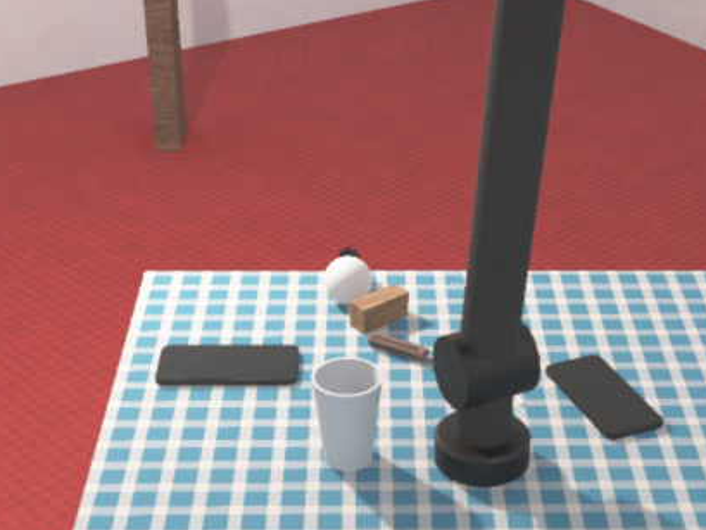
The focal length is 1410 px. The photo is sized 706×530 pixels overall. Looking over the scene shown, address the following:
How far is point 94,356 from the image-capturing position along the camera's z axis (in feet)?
9.076

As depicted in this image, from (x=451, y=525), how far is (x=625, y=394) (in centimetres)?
28.1

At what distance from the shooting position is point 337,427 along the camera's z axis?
1337 mm

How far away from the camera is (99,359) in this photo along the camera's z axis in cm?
275.5

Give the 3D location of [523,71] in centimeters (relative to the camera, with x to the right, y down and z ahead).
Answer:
(13.6, -15.4, 112.2)

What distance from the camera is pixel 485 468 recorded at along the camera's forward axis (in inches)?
52.23

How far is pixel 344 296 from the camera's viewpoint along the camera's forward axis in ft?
5.326

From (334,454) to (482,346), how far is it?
192mm

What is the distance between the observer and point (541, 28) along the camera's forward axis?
1.102 metres

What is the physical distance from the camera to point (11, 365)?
8.994 ft

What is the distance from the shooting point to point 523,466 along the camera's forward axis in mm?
1350

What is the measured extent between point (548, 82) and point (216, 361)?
55.7 centimetres

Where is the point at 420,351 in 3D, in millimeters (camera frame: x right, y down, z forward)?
(73, 94, 1530)
